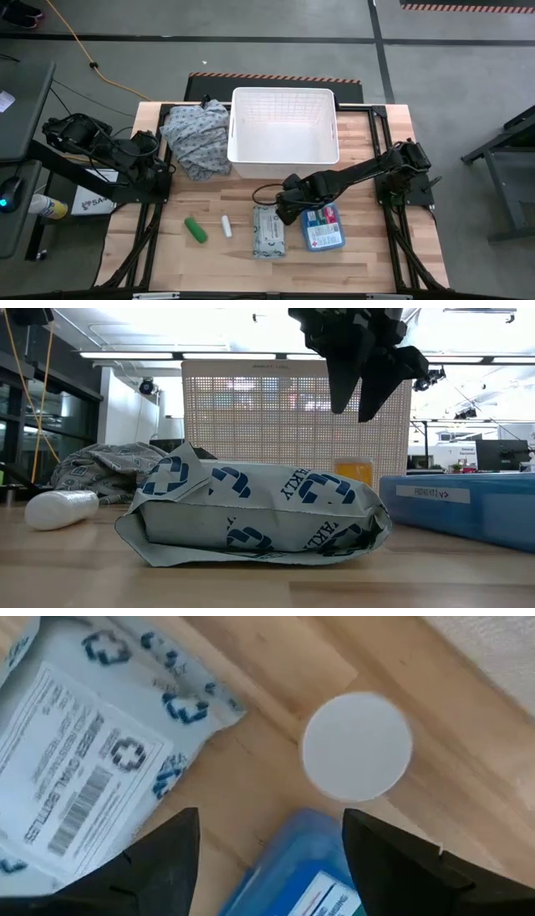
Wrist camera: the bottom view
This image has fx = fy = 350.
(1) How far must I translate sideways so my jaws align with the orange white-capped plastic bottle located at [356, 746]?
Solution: 0.035 m right, approximately.
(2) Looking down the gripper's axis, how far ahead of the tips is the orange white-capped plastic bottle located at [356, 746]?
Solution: 0.040 m in the pointing direction.
